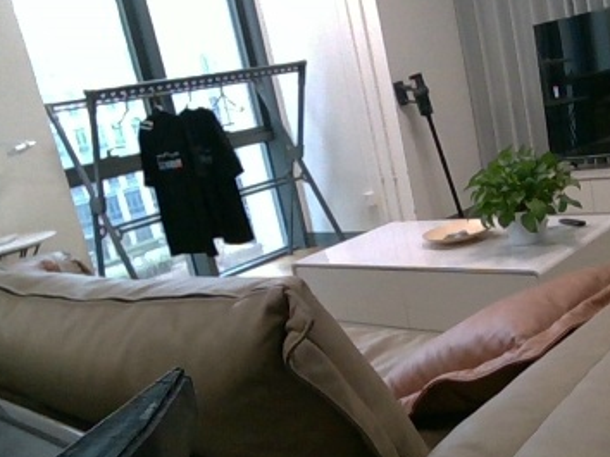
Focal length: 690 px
distance from camera to point (107, 363) (millimetres)? Roughly is fine.
Answer: ~827 millimeters.
How far away does point (118, 347) sit from the point where this was shot (millimetres)? Roughly is fine.
Answer: ~821 millimeters.
Determine the distance from point (183, 452) to point (481, 399). I need it in millimetres. Roughly is fine.
Answer: ~1002 millimeters.
Can you estimate how far point (600, 440) is from point (491, 376) (millimetres)? Roughly is fine.
Answer: ~426 millimeters.
